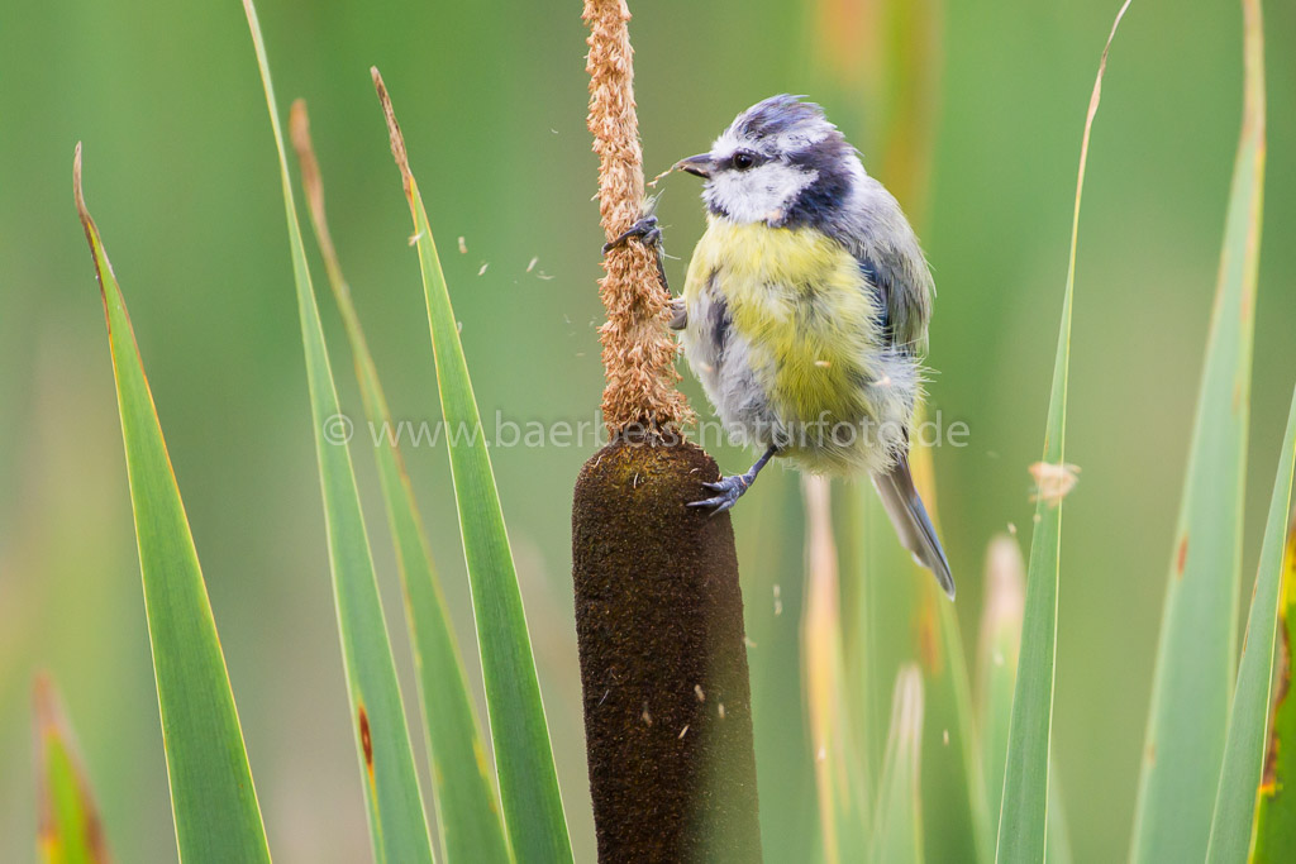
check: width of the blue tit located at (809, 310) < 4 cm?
nope
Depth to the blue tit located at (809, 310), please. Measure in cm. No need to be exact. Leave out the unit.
29
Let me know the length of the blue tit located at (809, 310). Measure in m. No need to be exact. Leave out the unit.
0.10
